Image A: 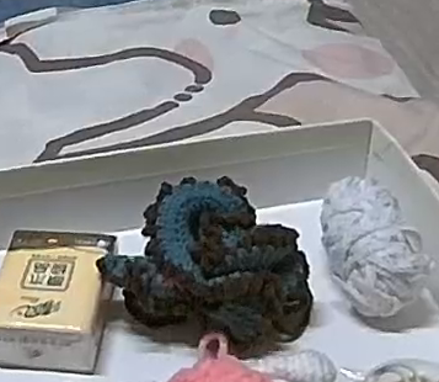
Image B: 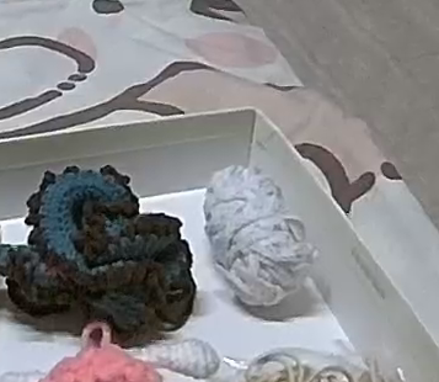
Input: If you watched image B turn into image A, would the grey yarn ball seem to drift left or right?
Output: Right.
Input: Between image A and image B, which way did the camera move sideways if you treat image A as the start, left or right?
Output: Right.
